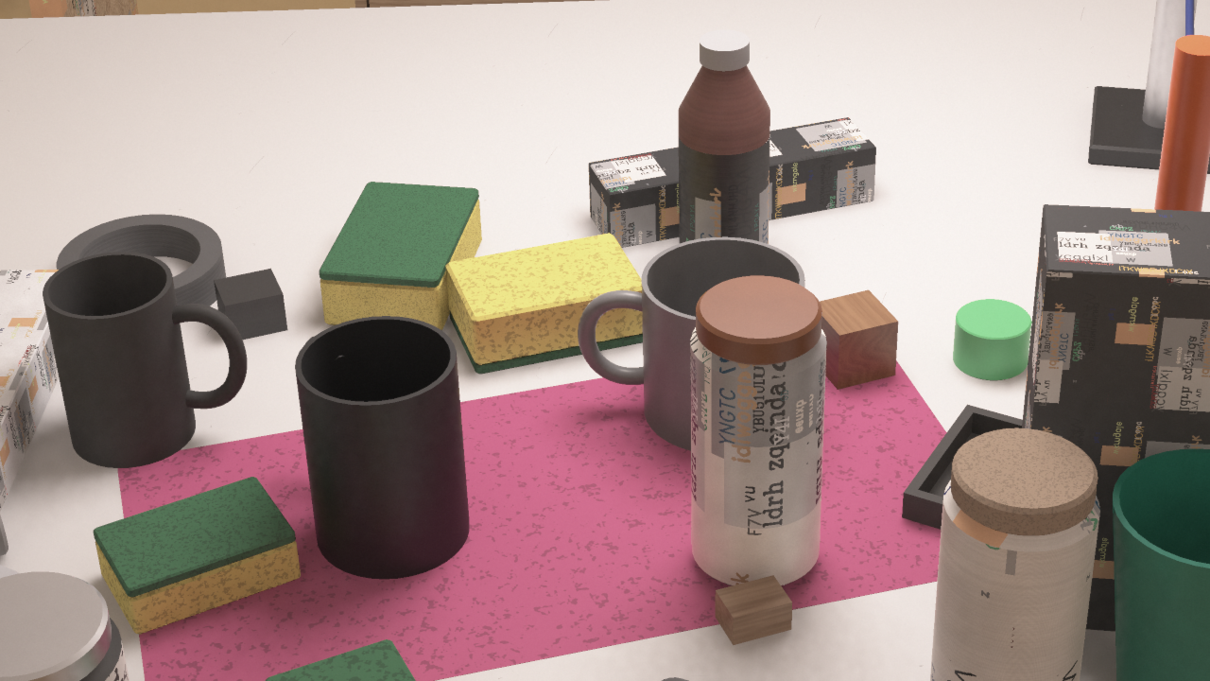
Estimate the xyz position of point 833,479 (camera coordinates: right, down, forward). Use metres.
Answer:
(0.124, 0.075, 1.177)

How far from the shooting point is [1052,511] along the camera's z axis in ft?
3.03

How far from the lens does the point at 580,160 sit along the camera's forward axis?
149.2 cm

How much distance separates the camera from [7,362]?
4.020 ft

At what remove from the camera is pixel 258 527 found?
3.625 ft

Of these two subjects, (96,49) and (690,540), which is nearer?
(690,540)

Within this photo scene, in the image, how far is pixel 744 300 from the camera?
1.04 m

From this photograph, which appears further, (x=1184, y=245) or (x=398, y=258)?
(x=398, y=258)

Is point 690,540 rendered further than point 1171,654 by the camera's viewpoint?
Yes

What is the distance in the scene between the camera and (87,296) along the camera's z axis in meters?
1.21

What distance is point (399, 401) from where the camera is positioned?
105.8 cm

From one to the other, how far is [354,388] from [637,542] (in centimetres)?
17.0

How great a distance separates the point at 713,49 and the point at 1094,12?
510 millimetres

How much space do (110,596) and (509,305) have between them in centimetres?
29.2

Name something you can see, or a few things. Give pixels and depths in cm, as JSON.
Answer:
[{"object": "mug", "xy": [129, 358], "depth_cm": 116.7}, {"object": "box", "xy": [796, 181], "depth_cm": 140.5}]

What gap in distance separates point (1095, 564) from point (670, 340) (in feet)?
0.86

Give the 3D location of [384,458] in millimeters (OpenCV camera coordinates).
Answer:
(-110, 59, 1074)

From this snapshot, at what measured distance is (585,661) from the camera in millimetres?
1059
